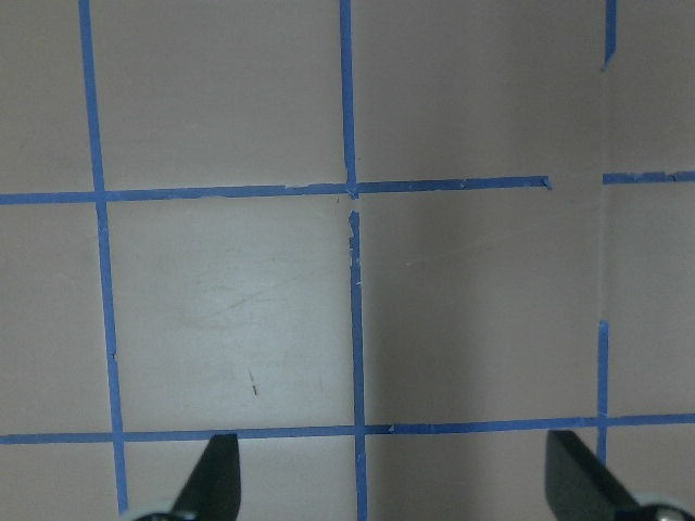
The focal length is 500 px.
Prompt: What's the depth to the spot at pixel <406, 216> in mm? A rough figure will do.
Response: 476

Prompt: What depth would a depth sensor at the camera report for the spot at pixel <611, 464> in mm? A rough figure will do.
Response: 502

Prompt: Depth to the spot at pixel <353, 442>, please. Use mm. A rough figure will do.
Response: 499

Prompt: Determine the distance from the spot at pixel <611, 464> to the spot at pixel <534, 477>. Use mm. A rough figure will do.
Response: 78

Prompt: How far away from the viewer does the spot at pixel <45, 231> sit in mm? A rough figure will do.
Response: 477

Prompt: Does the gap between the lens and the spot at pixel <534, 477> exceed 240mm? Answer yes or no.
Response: Yes.

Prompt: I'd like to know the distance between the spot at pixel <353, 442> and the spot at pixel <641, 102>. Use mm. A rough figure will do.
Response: 424

